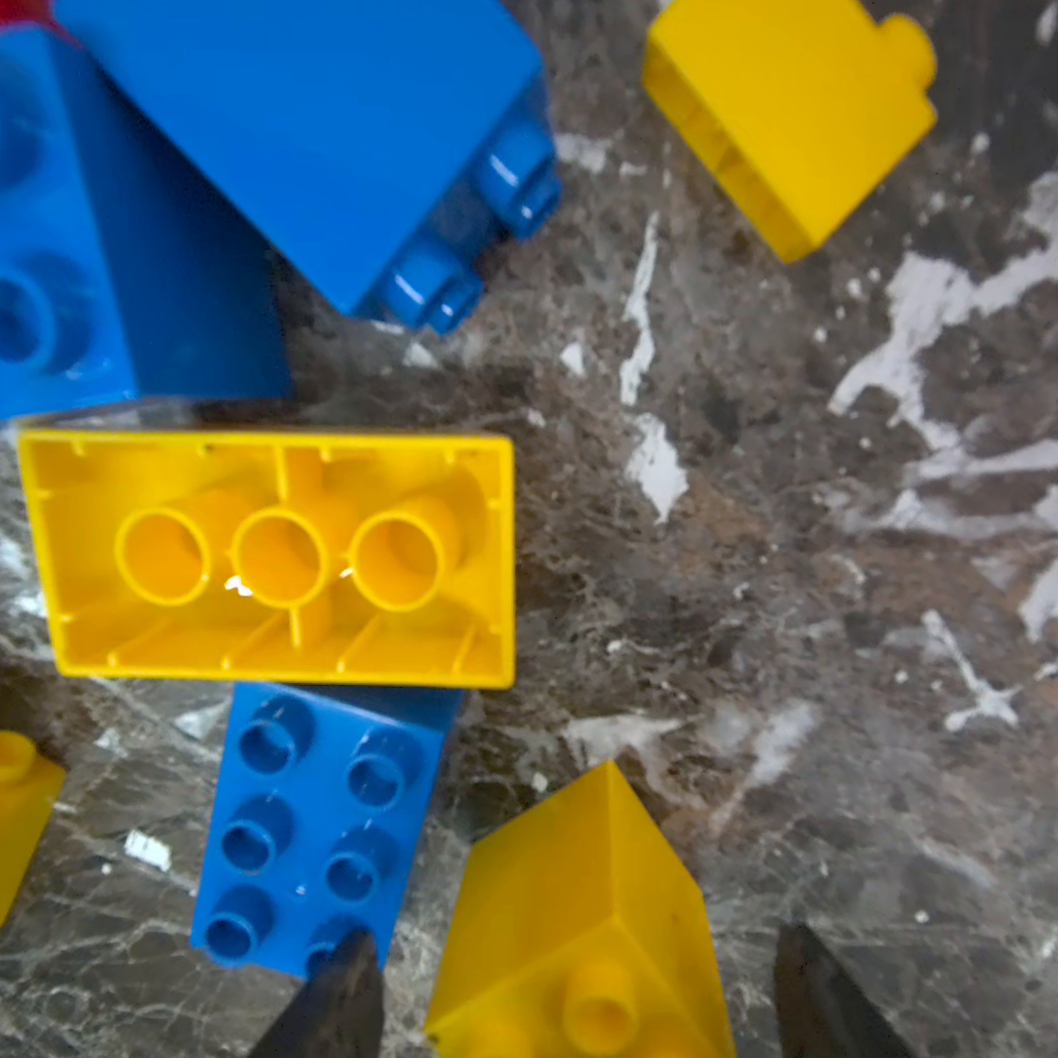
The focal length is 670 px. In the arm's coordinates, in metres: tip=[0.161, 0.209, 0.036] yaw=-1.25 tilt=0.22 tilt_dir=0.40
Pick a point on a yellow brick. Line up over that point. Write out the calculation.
Yellow brick: pixel (582, 894)
Going straight down, the gripper lands at: (576, 966)
Error right in the picture ≈ 0.000 m
Error up in the picture ≈ 0.012 m
Picture right, in the arm's axes = (cos(yaw), sin(yaw)) = (cos(-1.25), sin(-1.25)) = (0.315, -0.949)
Picture up, in the arm's axes = (-sin(yaw), cos(yaw)) = (0.949, 0.315)
Move = error right · picture right + error up · picture up = 0.000 · (0.315, -0.949) + 0.012 · (0.949, 0.315) = (0.011, 0.004) m
New position = tip + move = (0.161, 0.209) + (0.011, 0.004) = (0.172, 0.213) m
Distance to move = √(0.011² + 0.004²) = 0.012 m
Already lined up (within 0.02 m)? 0.012 < 0.02, so yes
